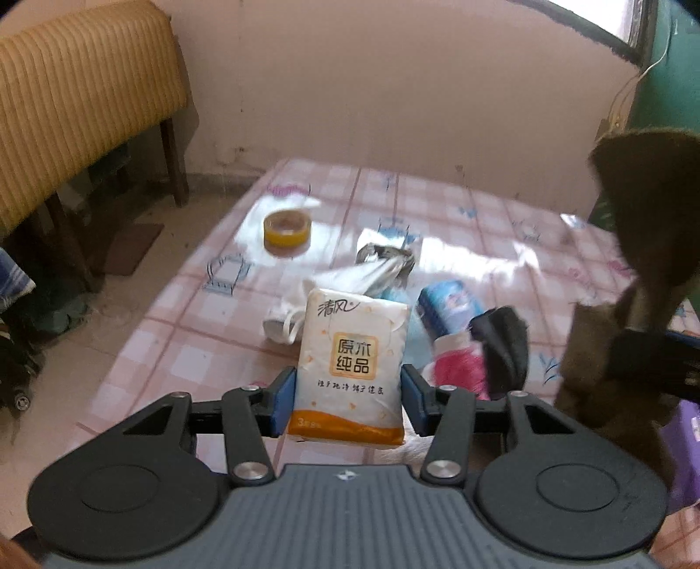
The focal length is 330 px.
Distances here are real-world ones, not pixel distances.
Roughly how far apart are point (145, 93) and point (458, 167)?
42.60 inches

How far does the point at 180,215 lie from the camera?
115.3 centimetres

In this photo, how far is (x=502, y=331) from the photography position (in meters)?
0.278

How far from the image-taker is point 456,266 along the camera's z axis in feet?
1.306

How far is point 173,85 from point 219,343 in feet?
3.108

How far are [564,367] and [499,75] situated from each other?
43.30 inches

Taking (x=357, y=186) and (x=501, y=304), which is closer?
(x=501, y=304)

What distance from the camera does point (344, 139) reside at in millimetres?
1066

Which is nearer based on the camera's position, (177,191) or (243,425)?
(243,425)

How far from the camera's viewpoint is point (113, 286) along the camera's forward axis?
873mm

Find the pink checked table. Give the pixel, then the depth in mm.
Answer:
[183,337], 288 mm

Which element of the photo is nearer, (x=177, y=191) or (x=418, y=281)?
(x=418, y=281)

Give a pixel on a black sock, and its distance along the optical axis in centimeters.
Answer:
[502,345], 27.2 centimeters

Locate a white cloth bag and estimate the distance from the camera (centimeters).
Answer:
[350, 281], 27.5 centimeters

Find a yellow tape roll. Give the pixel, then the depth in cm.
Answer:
(286, 230), 39.8 cm

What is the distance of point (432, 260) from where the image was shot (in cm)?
40.3

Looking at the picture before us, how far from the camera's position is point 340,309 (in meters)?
0.154

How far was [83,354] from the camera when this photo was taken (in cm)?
69.7

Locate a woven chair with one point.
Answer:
(78, 101)

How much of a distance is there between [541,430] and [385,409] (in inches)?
2.88

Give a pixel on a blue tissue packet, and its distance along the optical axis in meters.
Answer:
(446,307), 0.317 meters

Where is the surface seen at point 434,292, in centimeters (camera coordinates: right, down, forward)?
(8.9, -0.7, 33.0)

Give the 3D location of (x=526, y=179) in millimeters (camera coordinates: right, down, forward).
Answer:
(683, -460, 1062)
